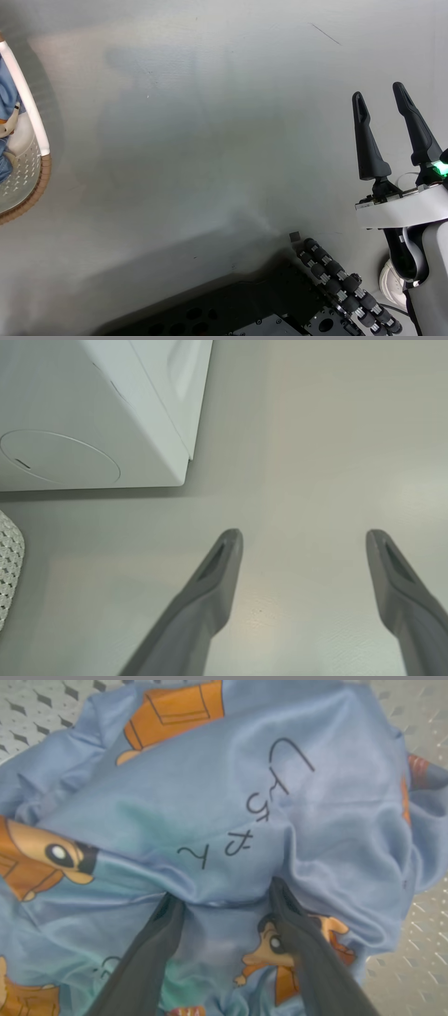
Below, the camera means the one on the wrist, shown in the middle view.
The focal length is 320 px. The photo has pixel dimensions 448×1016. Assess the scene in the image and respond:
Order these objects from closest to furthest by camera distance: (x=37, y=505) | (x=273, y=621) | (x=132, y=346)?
(x=132, y=346) < (x=273, y=621) < (x=37, y=505)

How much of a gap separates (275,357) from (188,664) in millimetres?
529

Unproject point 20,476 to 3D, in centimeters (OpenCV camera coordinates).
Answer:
(-21.7, -3.5, 39.2)

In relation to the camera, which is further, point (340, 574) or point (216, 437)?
point (216, 437)

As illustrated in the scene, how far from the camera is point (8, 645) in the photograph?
376mm

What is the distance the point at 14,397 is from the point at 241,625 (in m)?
0.277

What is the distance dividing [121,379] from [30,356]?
5.7 cm

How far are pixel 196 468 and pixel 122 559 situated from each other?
14.1 centimetres

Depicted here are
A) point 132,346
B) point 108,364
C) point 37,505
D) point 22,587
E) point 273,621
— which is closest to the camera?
point 108,364

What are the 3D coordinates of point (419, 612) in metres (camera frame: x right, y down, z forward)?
(0.047, 0.026, 0.070)

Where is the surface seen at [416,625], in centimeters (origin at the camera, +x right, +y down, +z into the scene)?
(4.5, 2.8, 6.8)

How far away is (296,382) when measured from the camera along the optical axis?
476 millimetres

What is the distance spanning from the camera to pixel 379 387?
0.442m

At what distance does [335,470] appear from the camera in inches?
15.47

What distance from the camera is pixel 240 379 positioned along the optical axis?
0.499 meters

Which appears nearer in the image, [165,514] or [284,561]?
[284,561]

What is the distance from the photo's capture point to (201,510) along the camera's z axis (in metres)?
0.405

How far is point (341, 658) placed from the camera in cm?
29.6

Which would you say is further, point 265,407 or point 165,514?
point 265,407

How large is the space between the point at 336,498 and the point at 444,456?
0.159m

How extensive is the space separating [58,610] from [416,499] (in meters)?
0.426

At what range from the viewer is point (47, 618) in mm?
381

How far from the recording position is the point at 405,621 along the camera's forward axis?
7.1 centimetres
